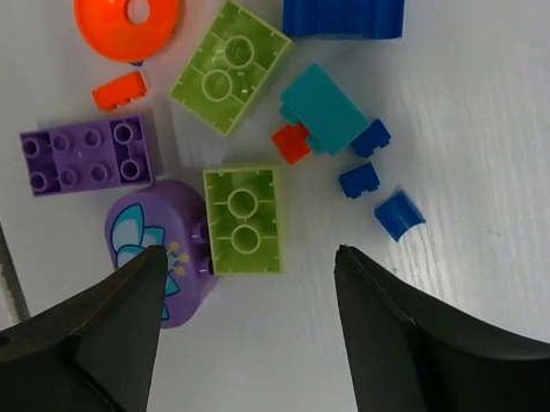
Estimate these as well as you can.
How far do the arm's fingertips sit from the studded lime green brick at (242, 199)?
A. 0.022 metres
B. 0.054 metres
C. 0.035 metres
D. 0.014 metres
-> B.
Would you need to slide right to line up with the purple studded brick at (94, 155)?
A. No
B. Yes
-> A.
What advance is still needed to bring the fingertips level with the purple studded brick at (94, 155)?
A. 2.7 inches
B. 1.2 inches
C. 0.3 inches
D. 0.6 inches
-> A.
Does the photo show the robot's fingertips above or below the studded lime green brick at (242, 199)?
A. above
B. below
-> B.
